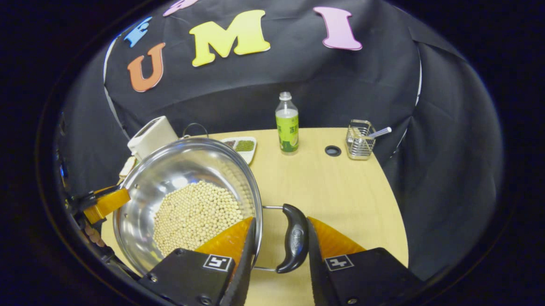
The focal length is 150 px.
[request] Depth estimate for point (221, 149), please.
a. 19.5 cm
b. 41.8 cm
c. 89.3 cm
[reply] a. 19.5 cm
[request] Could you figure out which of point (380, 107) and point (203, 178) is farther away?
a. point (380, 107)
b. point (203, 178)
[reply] a. point (380, 107)
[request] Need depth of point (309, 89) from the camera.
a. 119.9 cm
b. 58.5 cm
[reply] b. 58.5 cm
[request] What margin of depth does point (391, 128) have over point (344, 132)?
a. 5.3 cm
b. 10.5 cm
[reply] b. 10.5 cm
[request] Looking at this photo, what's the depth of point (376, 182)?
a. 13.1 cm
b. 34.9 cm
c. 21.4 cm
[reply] b. 34.9 cm
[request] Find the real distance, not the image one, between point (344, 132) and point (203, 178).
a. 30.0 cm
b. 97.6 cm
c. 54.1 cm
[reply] c. 54.1 cm
